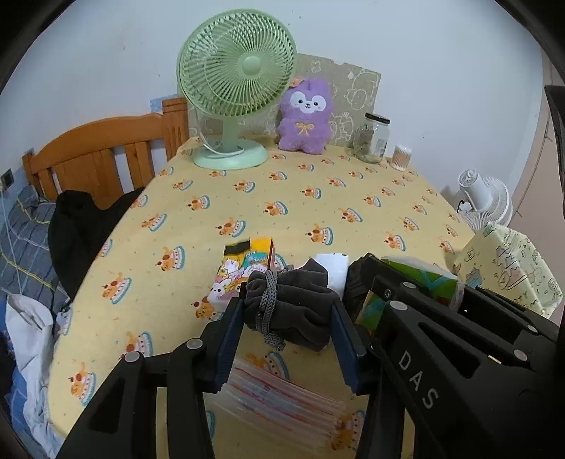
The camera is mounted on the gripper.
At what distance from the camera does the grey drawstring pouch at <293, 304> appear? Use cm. 11.8cm
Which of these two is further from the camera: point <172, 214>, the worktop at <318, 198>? The worktop at <318, 198>
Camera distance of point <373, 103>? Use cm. 52.5cm
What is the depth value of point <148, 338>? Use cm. 15.5cm
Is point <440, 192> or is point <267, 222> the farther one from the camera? Point <440, 192>
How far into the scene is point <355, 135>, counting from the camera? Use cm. 60.2cm
